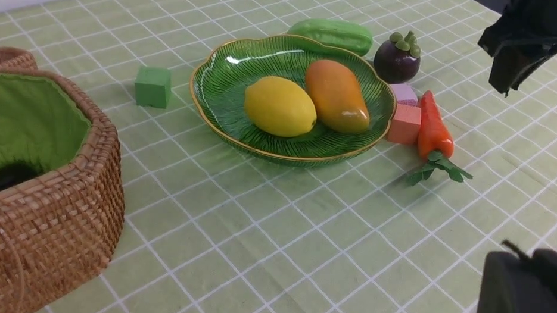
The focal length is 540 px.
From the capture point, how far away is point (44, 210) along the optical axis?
387mm

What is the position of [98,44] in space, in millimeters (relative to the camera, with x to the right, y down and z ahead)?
(-231, -145, 714)

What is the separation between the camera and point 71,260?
43.5 centimetres

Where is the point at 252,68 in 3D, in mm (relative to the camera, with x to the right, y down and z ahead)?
(-33, -111, 681)

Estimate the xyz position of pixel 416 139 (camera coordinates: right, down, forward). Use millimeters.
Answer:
(162, -20, 622)

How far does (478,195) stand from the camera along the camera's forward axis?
58.1cm

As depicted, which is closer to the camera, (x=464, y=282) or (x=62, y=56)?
(x=464, y=282)

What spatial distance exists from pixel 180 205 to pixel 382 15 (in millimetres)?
513

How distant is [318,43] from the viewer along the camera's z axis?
0.701 metres

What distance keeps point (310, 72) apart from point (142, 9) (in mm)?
301

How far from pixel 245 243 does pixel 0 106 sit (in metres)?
0.241

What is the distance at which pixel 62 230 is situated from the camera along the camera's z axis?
1.337 feet

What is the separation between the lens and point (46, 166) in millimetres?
501

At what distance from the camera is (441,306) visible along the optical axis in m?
0.473

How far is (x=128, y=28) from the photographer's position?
750mm

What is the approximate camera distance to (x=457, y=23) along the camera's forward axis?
0.886 metres

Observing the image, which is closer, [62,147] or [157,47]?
[62,147]

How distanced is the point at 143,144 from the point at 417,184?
29.9 cm

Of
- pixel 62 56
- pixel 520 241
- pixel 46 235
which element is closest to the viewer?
pixel 46 235

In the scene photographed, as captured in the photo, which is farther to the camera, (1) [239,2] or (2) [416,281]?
(1) [239,2]

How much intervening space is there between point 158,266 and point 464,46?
23.30 inches

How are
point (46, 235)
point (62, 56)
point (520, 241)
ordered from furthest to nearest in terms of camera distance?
1. point (62, 56)
2. point (520, 241)
3. point (46, 235)

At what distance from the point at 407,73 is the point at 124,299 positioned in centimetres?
44.3
